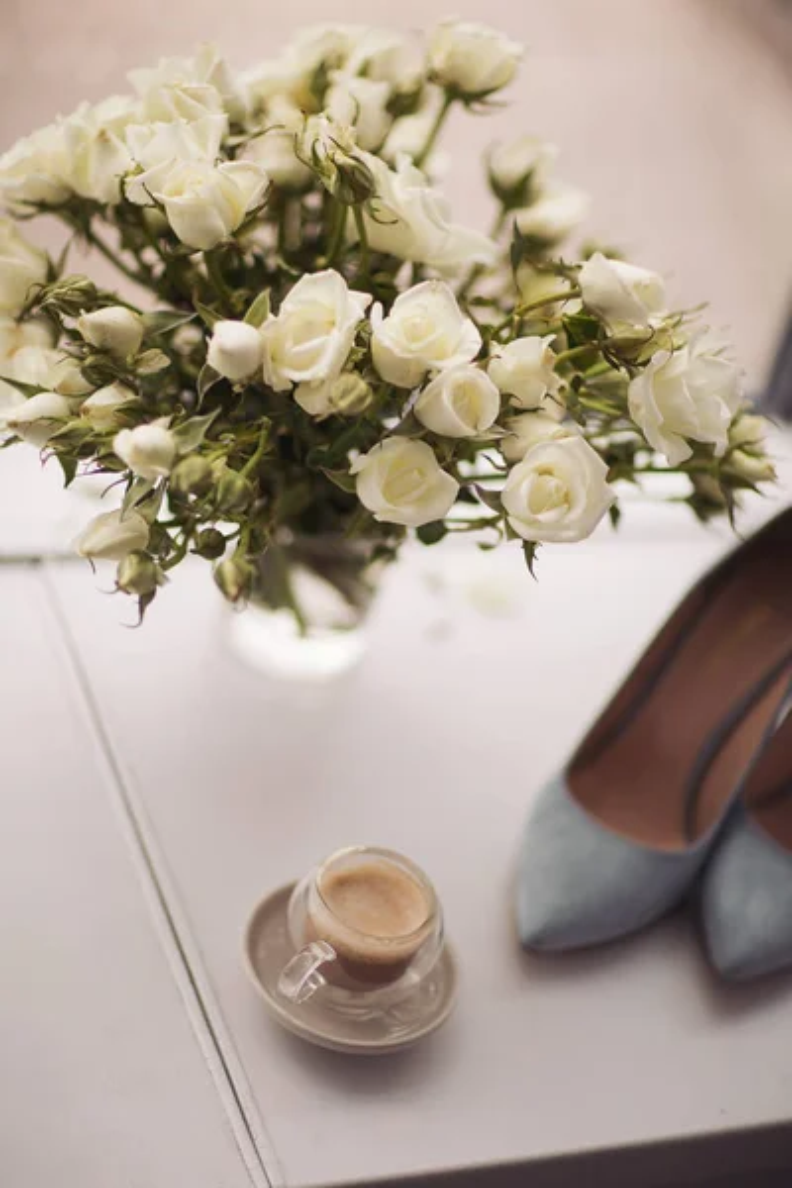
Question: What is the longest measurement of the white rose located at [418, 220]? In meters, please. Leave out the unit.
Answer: 0.080

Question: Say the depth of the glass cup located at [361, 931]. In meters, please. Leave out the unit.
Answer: 0.991

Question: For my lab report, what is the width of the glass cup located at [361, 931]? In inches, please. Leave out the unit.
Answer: 3.2

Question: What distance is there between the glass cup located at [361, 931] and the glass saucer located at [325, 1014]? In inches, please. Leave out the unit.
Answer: 1.9

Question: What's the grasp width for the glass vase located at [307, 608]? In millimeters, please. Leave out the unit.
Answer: 100

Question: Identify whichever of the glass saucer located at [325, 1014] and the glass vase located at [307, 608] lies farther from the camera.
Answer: glass vase

